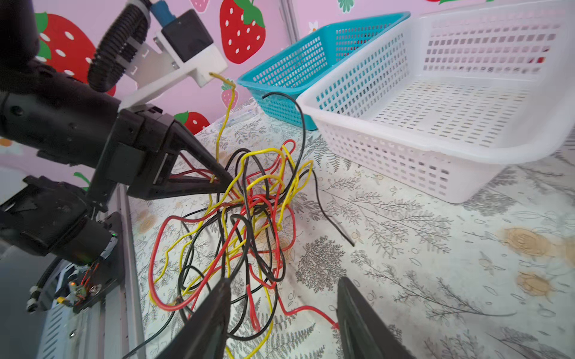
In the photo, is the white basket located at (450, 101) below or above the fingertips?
Above
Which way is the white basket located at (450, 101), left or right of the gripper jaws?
Right
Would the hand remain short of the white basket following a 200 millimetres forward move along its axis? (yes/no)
Yes
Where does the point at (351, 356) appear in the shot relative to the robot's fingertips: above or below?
Below
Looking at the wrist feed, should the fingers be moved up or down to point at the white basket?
Up
